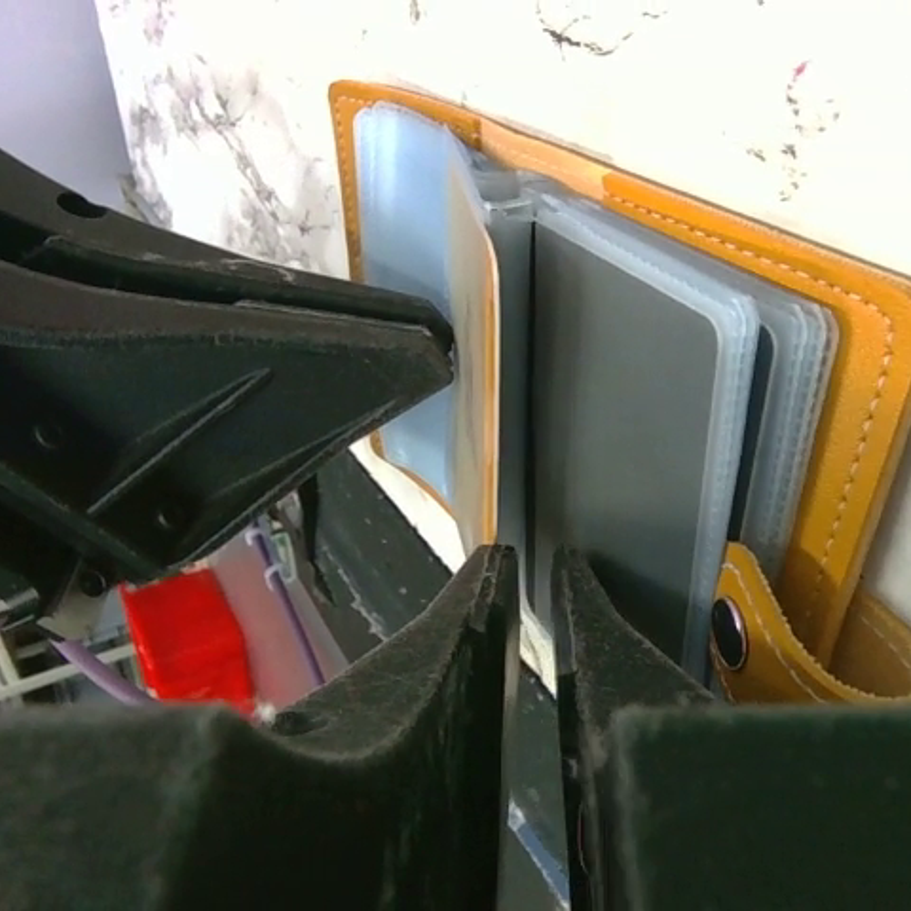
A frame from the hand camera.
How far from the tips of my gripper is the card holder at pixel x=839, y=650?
About 5.7 centimetres.

